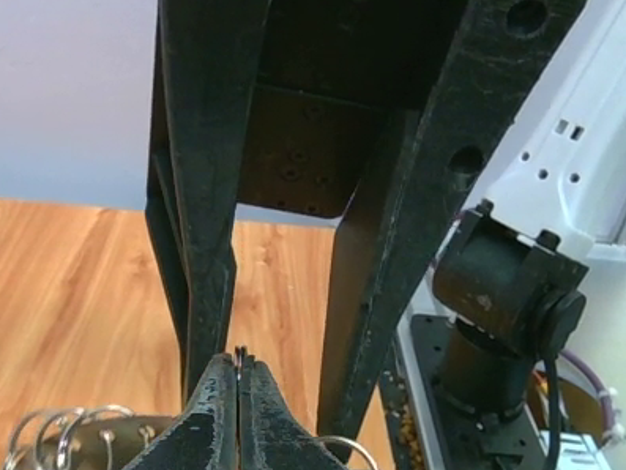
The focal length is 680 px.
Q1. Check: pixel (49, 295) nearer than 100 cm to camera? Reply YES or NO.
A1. YES

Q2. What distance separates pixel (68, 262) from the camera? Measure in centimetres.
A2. 60.7 cm

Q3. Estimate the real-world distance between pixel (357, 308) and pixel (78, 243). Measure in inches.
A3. 20.9 in

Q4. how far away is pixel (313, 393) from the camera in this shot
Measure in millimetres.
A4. 503 mm

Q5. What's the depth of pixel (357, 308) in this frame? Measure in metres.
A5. 0.163 m

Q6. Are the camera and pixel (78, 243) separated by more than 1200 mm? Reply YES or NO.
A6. NO

